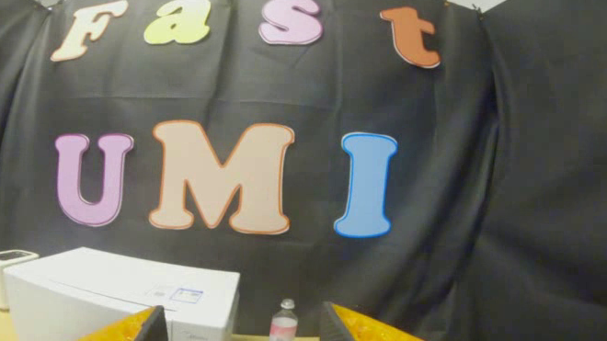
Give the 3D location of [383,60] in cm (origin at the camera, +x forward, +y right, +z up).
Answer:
(78.9, 25.0, 36.2)

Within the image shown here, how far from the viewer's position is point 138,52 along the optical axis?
72.5 cm

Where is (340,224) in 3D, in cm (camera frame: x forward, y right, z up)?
(75.1, 10.0, -15.7)

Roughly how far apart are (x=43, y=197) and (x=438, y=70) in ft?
4.293

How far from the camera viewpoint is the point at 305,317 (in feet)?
2.376

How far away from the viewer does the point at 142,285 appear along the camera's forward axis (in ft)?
1.379

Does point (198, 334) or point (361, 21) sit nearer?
point (198, 334)

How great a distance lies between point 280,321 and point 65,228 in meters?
0.689

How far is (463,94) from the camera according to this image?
2.557 feet

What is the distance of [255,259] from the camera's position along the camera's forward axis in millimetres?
713

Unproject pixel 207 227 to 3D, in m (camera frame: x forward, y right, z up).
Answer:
(0.696, -0.237, -0.163)

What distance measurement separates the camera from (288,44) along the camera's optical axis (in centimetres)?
76.7

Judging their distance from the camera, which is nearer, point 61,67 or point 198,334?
point 198,334

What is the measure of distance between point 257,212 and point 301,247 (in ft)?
0.501

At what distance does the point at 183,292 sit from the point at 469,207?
787 mm

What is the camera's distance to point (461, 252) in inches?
30.24

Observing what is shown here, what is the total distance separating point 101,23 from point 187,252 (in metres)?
0.923

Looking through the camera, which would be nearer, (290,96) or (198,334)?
(198,334)

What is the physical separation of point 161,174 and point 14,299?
50.5 centimetres

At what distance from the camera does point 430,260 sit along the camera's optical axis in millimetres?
773

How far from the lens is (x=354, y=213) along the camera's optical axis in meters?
0.756
